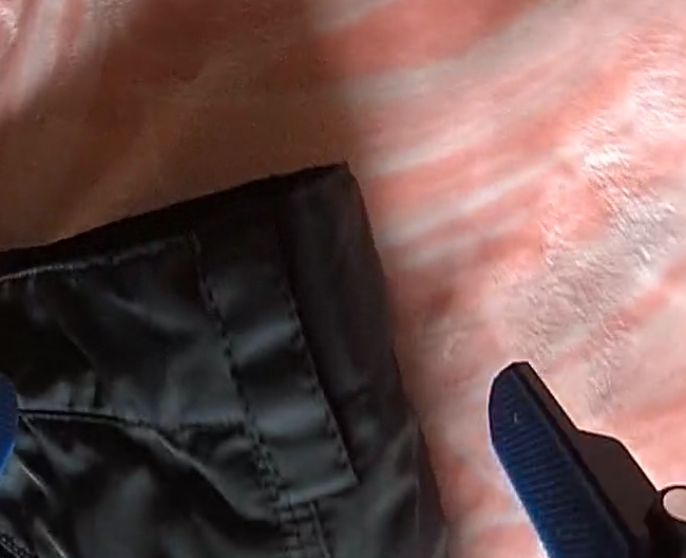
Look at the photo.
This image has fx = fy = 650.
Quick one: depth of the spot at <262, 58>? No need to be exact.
It's 0.14 m away.
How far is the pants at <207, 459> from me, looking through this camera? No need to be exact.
Its depth is about 0.12 m.
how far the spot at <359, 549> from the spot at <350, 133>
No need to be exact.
Approximately 0.09 m.
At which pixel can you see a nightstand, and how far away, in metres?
I don't see any nightstand in this image.
